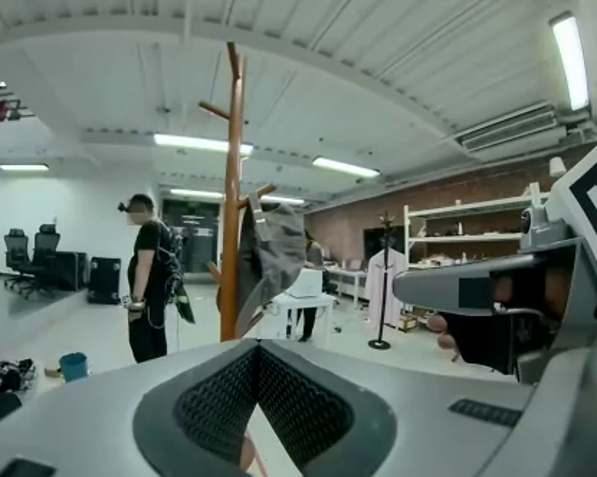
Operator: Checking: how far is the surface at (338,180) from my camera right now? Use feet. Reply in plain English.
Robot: Approximately 16.1 feet.
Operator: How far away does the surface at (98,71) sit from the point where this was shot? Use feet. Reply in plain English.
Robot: 3.9 feet, roughly.
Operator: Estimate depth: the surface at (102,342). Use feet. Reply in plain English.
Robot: That's 5.6 feet.
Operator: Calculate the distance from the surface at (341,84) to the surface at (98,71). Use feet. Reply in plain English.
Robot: Best guess: 7.6 feet.
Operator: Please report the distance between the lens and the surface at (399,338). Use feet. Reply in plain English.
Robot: Roughly 9.3 feet from the viewpoint.
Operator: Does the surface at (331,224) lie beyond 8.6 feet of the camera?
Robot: yes
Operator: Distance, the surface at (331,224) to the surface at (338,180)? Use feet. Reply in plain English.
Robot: ~4.3 feet
